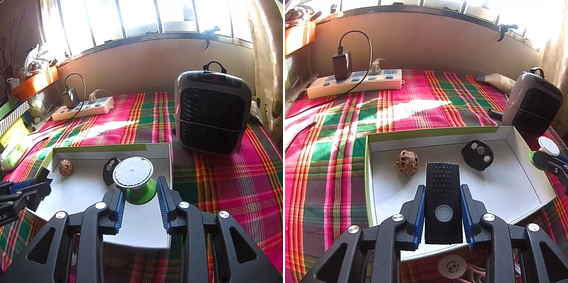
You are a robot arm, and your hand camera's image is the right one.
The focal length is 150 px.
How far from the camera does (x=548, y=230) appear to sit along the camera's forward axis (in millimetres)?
138

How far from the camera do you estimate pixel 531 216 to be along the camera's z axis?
0.157 m

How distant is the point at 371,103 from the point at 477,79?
0.351 meters

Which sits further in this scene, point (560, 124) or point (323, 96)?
point (560, 124)

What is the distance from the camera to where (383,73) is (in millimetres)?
339

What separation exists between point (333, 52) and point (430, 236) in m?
0.577

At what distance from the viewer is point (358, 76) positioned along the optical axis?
1.049 feet

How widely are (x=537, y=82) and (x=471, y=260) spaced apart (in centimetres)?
29.3

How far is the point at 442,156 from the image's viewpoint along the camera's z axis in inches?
8.40

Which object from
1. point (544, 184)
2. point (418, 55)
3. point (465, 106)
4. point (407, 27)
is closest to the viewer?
point (544, 184)

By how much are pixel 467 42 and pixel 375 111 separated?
41.5 cm

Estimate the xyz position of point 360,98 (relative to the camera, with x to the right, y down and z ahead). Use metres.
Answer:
(-0.148, -0.095, 0.298)

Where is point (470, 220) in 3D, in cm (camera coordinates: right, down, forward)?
(2.4, 4.4, 7.2)

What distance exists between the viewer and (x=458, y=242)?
0.086 m

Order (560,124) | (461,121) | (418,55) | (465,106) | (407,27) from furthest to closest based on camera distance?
(560,124), (418,55), (407,27), (465,106), (461,121)

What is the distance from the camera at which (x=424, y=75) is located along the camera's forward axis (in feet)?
1.358

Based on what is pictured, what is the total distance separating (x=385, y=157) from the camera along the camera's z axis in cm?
20.0

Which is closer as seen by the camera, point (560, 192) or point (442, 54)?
point (560, 192)

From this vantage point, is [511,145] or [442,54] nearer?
[511,145]

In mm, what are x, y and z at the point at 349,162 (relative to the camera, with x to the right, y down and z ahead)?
(-108, 27, 189)

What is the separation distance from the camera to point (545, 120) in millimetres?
233

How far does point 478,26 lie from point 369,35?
37.1cm

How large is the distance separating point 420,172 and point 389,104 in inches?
6.43
